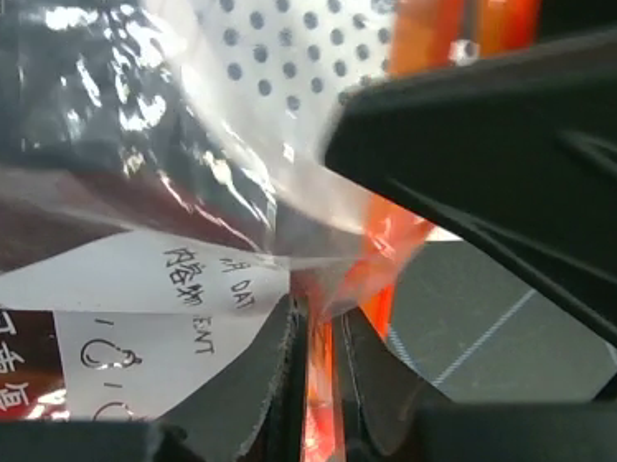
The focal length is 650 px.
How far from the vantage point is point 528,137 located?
8.9 centimetres

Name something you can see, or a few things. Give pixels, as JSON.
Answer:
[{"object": "zipper", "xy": [322, 381]}]

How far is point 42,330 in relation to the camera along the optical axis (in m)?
0.206

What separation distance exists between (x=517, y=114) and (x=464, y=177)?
14 millimetres

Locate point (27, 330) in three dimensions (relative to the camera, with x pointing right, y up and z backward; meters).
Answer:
(-0.087, -0.031, -0.204)

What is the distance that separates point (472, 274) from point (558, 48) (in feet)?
0.676

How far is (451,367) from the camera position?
28.2 centimetres

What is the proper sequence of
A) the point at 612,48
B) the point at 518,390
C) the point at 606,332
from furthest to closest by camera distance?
the point at 518,390, the point at 606,332, the point at 612,48

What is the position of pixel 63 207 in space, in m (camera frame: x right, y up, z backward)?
(-0.077, 0.008, -0.208)

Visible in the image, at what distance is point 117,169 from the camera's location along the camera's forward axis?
0.706ft

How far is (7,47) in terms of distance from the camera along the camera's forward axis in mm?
200

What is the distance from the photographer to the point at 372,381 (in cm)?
9.3

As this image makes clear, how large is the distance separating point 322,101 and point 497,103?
6.23 inches

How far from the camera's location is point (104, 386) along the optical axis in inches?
8.37

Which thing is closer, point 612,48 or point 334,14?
point 612,48

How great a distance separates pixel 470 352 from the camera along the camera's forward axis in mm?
287

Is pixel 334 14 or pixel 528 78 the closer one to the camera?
pixel 528 78

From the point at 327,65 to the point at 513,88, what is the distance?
0.538 feet
